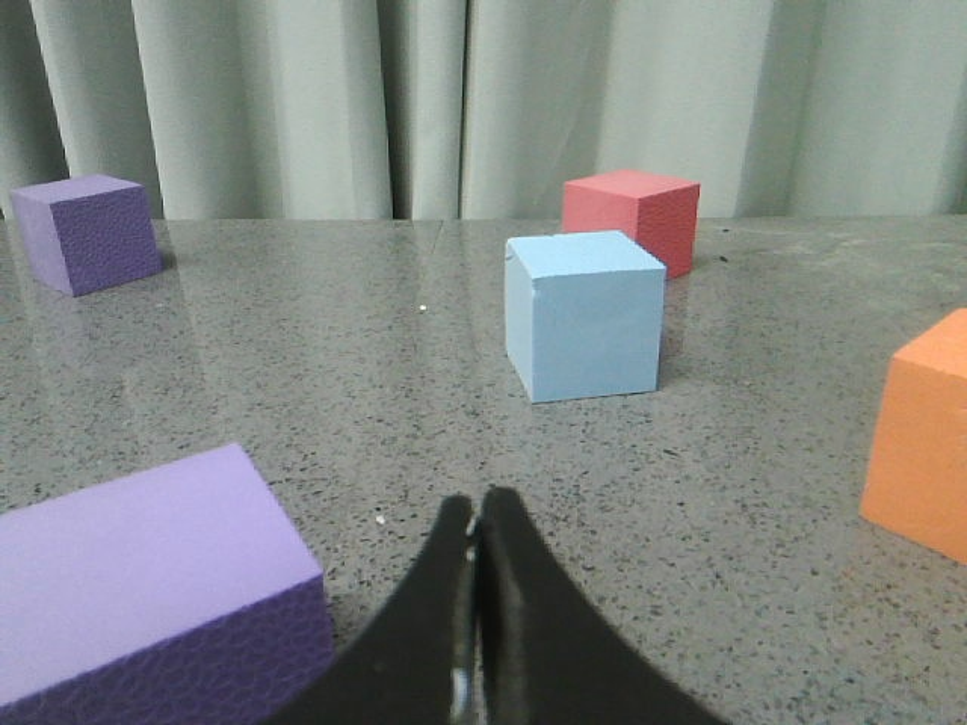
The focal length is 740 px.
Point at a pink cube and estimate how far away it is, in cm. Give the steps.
Location: (653, 207)
Opposite edges: (563, 209), (694, 231)
Size in pixels = √((694 - 563)² + (231 - 209)²) = 133 px
Real size ≈ 8.5 cm
Distance = focal length · real size / size in pixels = 740 · 8.5 / 133 = 47.3 cm
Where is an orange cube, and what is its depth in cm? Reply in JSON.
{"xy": [914, 494], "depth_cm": 24.1}
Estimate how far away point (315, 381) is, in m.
0.36
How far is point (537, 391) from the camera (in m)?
0.34
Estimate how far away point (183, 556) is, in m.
0.16
